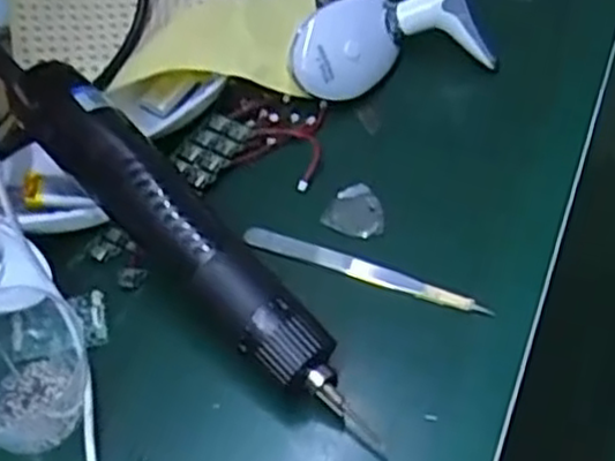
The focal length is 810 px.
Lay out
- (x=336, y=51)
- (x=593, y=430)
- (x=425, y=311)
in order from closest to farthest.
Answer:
(x=425, y=311) < (x=336, y=51) < (x=593, y=430)

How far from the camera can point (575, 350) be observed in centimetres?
109.9

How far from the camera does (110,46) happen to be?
18.22 inches

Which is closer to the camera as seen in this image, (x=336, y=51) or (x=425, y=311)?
(x=425, y=311)

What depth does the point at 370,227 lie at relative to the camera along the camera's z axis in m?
0.413

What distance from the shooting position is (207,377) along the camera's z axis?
1.203 ft

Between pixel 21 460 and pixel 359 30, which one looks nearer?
pixel 21 460

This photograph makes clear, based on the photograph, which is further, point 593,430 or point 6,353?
point 593,430

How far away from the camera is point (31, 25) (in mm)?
458

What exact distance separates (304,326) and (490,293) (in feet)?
0.325

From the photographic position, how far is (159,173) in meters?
0.374

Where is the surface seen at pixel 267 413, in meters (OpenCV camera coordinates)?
(-0.018, 0.080, 0.356)

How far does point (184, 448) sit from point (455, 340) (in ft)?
0.429

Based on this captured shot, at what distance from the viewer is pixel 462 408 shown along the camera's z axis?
1.155ft

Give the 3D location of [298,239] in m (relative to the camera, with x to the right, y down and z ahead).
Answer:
(-0.005, 0.004, 0.406)

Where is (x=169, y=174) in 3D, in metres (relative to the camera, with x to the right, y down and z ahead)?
(-0.064, -0.026, 0.378)

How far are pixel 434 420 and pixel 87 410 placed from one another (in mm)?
151

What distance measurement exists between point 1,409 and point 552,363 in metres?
0.884

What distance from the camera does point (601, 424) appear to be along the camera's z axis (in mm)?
1080

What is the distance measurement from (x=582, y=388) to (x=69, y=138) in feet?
2.936

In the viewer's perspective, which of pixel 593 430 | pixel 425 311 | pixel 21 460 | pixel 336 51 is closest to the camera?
pixel 21 460

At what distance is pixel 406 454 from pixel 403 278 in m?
0.086

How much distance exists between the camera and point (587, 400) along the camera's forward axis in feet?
3.568
